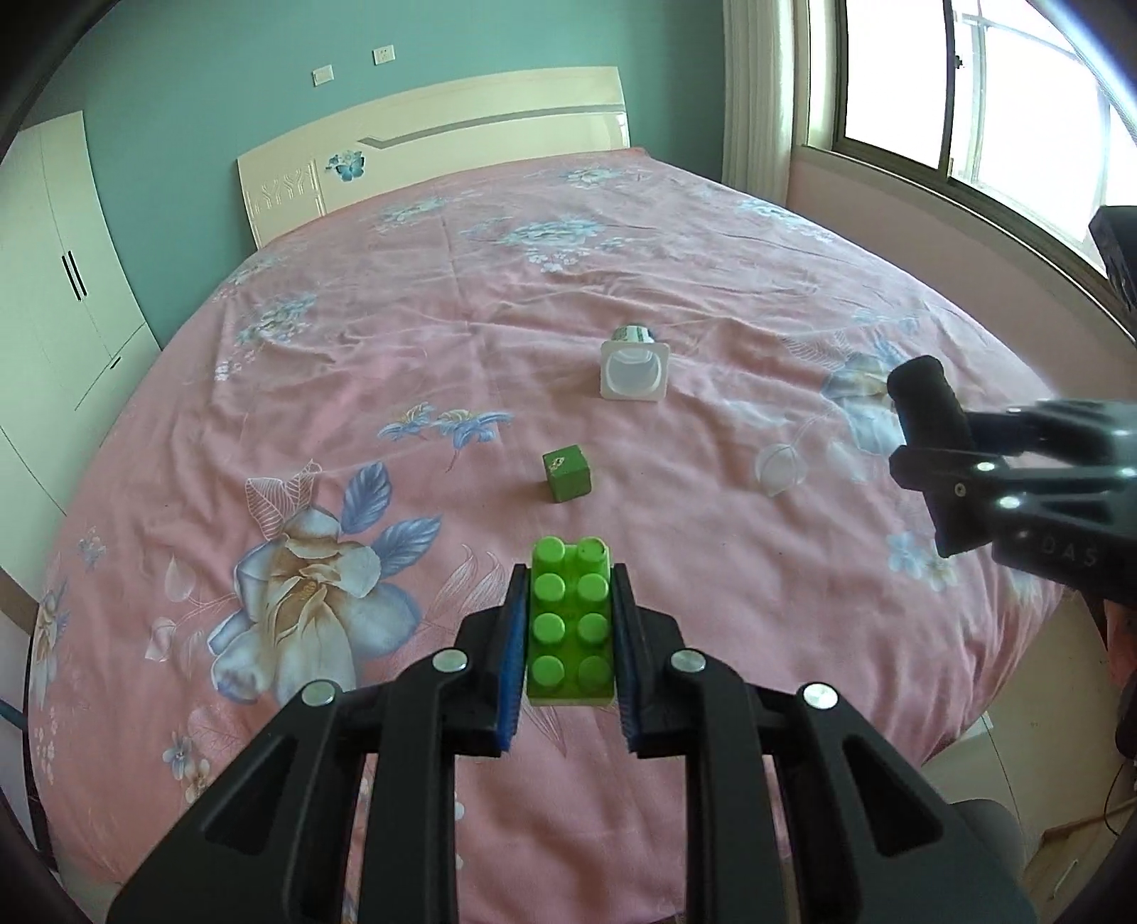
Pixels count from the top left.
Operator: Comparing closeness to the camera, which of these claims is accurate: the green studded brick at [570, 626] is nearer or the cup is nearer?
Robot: the green studded brick is nearer
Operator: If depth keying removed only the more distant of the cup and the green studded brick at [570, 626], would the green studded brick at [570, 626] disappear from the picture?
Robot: no
